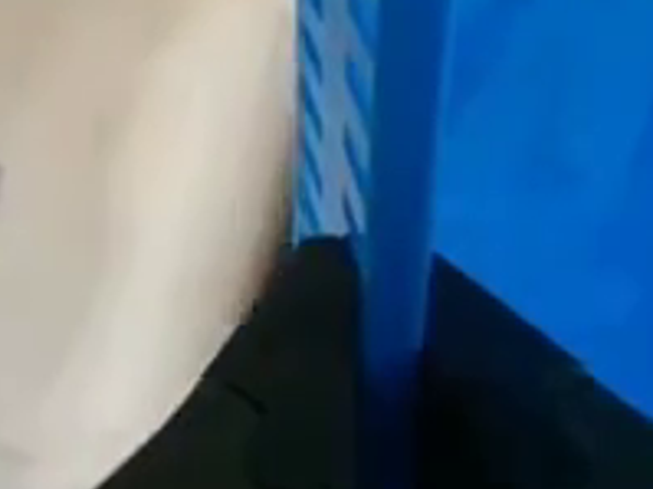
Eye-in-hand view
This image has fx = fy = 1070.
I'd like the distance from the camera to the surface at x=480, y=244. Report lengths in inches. 7.1 in
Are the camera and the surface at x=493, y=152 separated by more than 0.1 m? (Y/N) Y
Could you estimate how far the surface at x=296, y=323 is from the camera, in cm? 8.8 cm
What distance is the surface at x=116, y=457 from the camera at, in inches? 19.8 in
